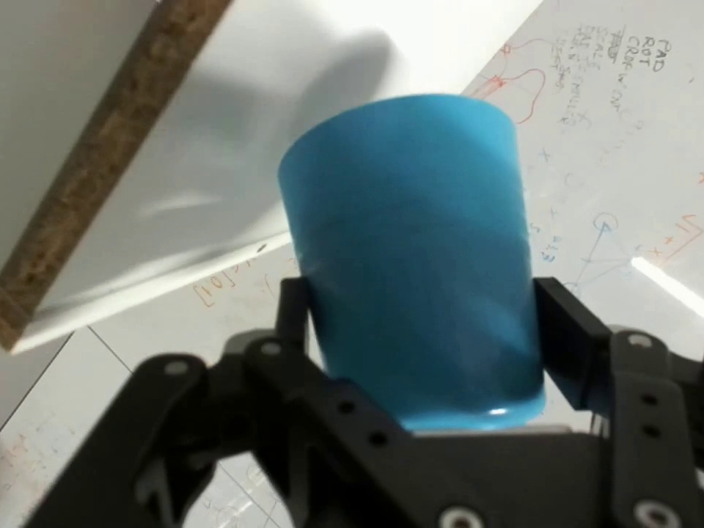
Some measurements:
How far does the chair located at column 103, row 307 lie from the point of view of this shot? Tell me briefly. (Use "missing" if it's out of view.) missing
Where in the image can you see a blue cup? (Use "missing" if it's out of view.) column 411, row 248
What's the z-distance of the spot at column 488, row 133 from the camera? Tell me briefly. Measured from the camera, the spot at column 488, row 133 is 14.4 centimetres away.
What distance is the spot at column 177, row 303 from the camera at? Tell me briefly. From the lens, the spot at column 177, row 303 is about 141.6 centimetres away.
